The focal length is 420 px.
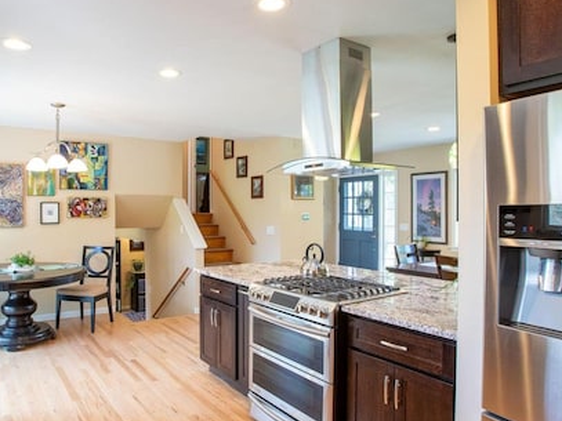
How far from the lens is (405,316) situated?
200 cm

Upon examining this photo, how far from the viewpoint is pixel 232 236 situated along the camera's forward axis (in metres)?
6.75

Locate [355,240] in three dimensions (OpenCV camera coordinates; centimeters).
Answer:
(132, 57, 787)

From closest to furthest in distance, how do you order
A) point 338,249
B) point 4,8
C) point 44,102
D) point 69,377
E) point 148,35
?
1. point 4,8
2. point 148,35
3. point 69,377
4. point 44,102
5. point 338,249

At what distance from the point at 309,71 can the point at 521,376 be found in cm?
208

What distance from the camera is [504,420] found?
62.7 inches

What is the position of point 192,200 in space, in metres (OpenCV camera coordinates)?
(-1.59, -0.17, 7.31)

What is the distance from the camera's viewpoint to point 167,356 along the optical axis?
12.4ft

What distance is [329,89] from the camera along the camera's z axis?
2743 mm

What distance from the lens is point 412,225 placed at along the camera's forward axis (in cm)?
702

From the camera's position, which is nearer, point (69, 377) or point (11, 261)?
point (69, 377)

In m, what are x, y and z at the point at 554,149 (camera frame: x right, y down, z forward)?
(0.86, -0.19, 1.47)

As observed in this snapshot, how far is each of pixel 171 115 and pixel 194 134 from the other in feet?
3.96

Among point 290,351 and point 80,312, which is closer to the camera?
point 290,351

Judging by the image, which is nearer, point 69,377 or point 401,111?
point 69,377

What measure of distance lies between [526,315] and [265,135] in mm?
4748

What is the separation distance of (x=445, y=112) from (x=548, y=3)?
10.4 feet

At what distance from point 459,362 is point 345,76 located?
1.74m

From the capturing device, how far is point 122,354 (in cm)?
381

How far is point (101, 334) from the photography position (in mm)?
4399

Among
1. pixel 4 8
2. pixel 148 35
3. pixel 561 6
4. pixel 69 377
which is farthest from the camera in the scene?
pixel 69 377

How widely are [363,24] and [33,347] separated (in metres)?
4.09

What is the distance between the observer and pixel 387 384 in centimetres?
200
